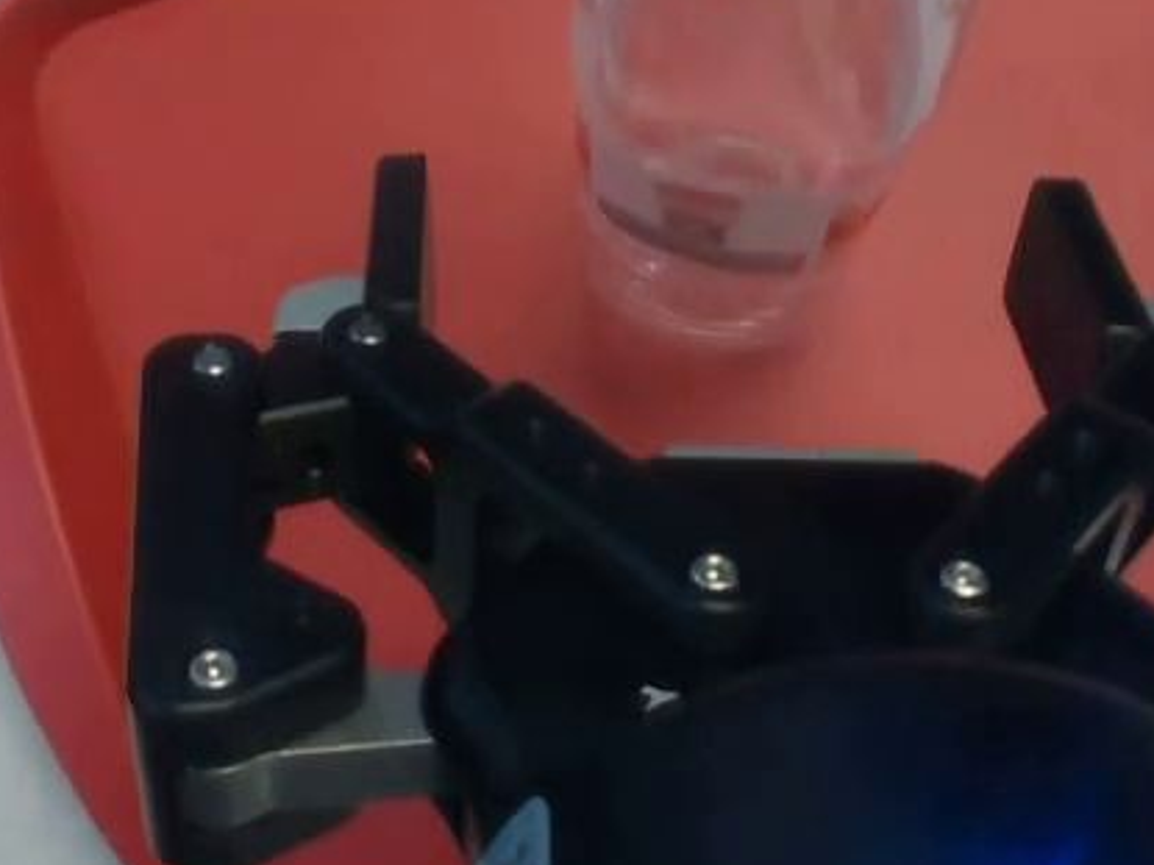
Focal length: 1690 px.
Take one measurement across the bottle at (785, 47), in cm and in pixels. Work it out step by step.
Physical size ≈ 5.6 cm
Opposite edges: (577, 47), (952, 47)
Apparent size = 952 - 577 = 375 px
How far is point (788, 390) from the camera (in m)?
0.415
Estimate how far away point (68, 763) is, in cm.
38.8
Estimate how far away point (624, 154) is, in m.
0.271
